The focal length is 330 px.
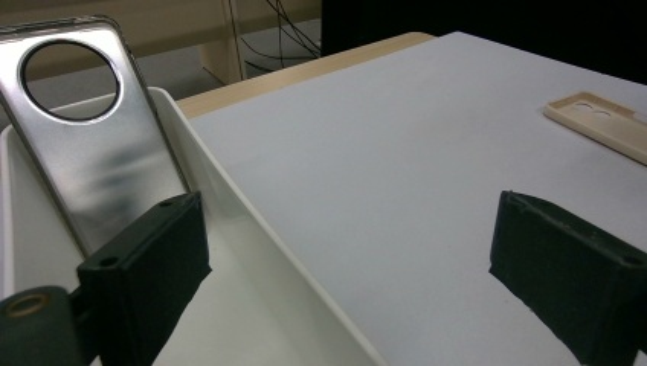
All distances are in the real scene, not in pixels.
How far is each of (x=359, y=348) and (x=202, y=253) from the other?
0.195 ft

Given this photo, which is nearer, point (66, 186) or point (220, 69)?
point (66, 186)

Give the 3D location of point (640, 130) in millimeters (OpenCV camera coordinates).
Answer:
(350, -59, 363)

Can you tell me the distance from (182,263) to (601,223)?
0.323 m

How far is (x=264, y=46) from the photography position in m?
2.268

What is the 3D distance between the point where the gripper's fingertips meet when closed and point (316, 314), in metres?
0.051

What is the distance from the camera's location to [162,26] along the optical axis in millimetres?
1435

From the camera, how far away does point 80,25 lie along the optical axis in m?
0.219

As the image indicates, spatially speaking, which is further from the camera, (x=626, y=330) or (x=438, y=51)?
(x=438, y=51)

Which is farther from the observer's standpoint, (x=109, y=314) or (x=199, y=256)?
(x=199, y=256)

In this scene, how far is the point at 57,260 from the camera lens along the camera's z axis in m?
0.179

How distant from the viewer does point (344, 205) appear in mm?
284

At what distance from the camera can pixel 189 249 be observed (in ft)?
0.282

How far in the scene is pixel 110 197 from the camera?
0.227 metres

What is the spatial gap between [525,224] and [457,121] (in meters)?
0.332

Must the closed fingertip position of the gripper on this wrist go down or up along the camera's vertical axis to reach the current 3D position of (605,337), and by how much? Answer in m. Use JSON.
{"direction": "down", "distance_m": 0.023}

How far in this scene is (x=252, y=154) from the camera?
33.6cm

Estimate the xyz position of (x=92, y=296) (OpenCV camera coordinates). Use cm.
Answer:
(-4.3, 2.1, 6.1)

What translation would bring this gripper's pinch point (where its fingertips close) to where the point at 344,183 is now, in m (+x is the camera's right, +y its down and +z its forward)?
(0.010, -0.007, 0.190)

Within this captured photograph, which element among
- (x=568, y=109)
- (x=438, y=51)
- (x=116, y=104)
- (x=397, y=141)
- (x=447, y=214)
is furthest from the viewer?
(x=438, y=51)

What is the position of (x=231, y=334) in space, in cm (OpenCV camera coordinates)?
(-5.6, 9.2, 20.1)

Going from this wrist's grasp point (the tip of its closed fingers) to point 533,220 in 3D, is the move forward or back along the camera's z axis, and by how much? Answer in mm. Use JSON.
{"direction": "back", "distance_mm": 32}

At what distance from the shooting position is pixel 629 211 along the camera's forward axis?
10.97 inches

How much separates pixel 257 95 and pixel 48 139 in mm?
299

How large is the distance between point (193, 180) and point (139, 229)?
199mm

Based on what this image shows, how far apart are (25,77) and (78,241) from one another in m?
0.109

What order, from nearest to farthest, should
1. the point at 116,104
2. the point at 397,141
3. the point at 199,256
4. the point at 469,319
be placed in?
the point at 199,256 < the point at 469,319 < the point at 116,104 < the point at 397,141
